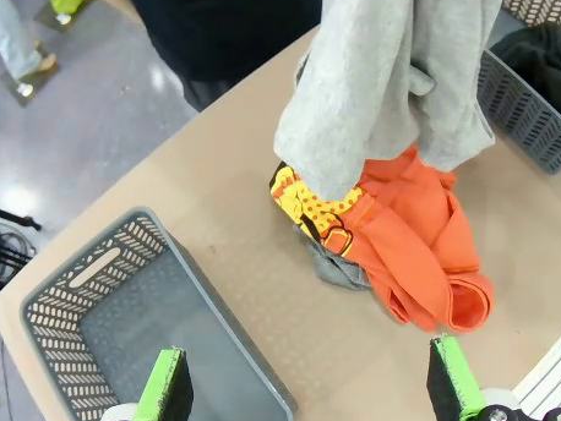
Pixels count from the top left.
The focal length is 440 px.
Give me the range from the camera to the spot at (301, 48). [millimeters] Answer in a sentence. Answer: The distance between the camera and the spot at (301, 48) comes out to 684 millimeters.
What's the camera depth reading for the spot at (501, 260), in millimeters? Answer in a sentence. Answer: Measured from the camera, the spot at (501, 260) is 532 millimeters away.
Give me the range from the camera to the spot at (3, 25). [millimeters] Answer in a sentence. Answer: The spot at (3, 25) appears at a camera distance of 1554 millimeters.
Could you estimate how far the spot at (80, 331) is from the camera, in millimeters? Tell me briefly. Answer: The spot at (80, 331) is at a depth of 583 millimeters.
